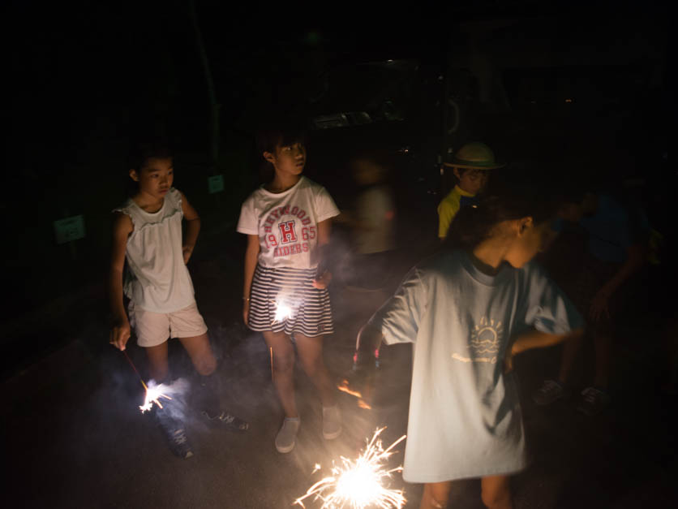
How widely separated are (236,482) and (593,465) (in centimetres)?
235

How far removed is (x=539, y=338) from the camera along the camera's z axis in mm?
2092

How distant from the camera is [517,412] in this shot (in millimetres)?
2099

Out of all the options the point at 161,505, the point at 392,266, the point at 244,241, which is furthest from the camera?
the point at 244,241

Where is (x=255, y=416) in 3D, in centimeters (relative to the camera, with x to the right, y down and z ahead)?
(-66, 128, 360)

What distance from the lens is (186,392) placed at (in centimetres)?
387

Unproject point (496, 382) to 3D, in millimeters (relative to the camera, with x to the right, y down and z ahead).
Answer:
(700, 569, 2036)

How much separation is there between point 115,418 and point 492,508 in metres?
2.87

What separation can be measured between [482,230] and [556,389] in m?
2.38

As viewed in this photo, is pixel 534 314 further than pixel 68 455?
No

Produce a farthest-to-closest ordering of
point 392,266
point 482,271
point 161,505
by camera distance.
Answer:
point 392,266
point 161,505
point 482,271

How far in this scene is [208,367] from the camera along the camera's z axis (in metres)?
3.44

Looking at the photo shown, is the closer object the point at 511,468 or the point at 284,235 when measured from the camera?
the point at 511,468

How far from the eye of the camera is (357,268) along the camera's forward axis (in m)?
5.34

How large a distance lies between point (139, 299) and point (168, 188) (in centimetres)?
74

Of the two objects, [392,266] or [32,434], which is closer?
[32,434]

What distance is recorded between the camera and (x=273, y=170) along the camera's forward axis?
9.55 ft

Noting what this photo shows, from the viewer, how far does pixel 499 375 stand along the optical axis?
2044 mm

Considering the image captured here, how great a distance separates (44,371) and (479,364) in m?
3.65

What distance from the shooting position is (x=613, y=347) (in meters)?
3.47

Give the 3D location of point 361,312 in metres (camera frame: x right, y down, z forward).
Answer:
(0.25, 0.66, 5.13)

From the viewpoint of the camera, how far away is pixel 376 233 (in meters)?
5.36

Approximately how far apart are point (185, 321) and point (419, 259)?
10.9 ft
